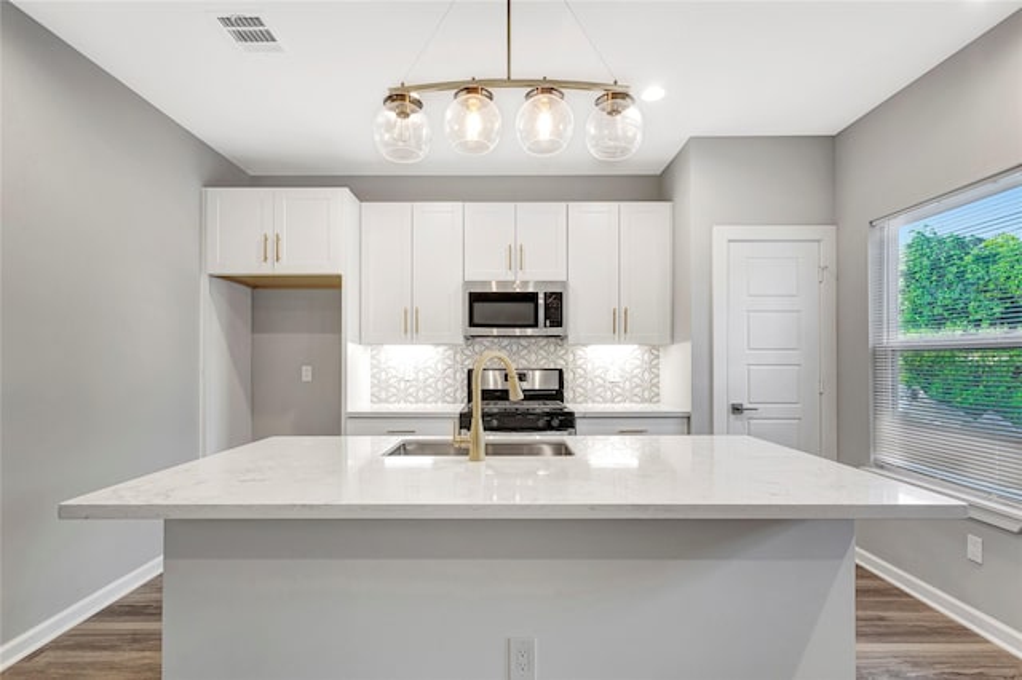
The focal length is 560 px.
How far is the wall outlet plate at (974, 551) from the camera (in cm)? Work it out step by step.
Edges: (975, 535), (975, 563)
Actual span ≈ 13.1 cm
Span in the image = 563 - 535 = 28 px
Depth = focal length × actual span / span in the image = 560 × 13.1 / 28 = 262.0 cm
